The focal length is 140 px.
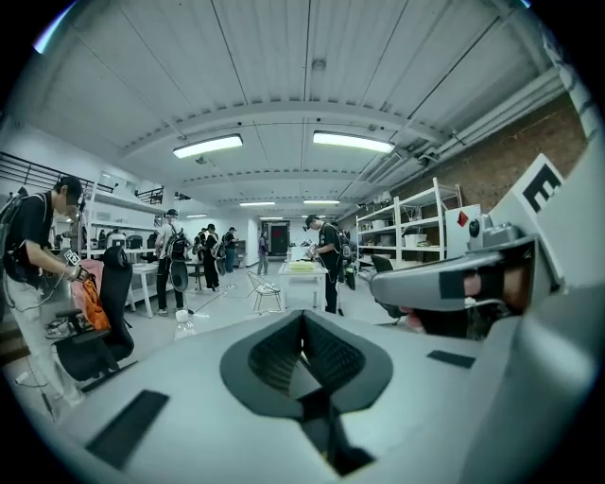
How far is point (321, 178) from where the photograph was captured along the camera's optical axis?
338.7cm

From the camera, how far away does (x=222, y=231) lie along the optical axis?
4655 millimetres

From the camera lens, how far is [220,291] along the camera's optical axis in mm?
2971

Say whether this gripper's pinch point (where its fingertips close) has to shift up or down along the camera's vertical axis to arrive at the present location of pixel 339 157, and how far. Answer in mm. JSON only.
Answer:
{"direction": "up", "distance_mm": 1838}

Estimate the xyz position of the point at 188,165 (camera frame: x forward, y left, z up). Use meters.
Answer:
(2.533, 2.609, 1.746)

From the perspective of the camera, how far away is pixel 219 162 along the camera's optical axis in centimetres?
264.2

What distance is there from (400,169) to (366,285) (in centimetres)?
292.9

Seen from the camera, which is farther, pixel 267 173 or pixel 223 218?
pixel 223 218

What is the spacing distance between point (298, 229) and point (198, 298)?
11.871 ft

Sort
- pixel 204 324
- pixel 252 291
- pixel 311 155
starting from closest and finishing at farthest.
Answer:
pixel 204 324
pixel 311 155
pixel 252 291

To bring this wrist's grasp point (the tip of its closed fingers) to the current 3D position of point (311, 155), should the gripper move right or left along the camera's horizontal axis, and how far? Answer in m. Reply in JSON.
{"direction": "right", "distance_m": 0.175}

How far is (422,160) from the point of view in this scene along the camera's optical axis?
2021mm

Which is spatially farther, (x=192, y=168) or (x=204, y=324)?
(x=192, y=168)

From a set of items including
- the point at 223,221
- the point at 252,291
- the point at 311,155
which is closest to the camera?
the point at 311,155

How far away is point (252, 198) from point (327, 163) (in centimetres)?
296.3

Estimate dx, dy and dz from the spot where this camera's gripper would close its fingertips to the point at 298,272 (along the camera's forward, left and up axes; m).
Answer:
(1.579, 0.060, -0.317)

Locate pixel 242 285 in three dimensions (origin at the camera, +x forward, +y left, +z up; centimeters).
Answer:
(348.7, 156.8, -115.3)

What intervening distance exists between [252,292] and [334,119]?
3.64 meters

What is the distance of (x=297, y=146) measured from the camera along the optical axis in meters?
2.35

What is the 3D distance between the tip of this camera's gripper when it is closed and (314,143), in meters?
2.84

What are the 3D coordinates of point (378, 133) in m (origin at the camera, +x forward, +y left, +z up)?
(1.869, -1.259, 1.796)

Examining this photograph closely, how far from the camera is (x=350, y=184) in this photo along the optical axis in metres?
3.92

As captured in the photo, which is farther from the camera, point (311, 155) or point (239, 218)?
point (239, 218)

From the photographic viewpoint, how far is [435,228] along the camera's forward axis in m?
2.14

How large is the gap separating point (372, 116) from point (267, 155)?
2045 mm

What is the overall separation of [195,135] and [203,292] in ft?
10.26

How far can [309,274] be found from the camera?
167.4 centimetres
